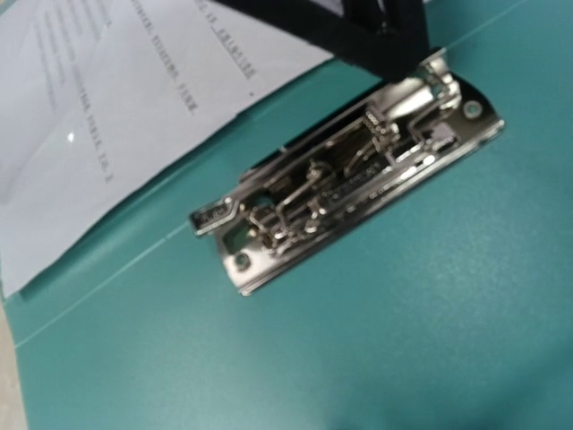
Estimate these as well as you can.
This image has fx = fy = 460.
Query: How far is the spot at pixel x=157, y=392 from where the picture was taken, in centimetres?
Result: 14.4 cm.
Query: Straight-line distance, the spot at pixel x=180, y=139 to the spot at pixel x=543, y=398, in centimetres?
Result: 14.9 cm.
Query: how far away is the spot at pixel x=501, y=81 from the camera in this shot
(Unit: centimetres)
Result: 13.4 cm.
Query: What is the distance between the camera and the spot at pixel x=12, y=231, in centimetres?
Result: 19.6 cm.
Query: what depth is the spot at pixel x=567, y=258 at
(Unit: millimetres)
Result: 111 mm.
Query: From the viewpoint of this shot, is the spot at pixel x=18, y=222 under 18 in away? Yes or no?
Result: Yes.
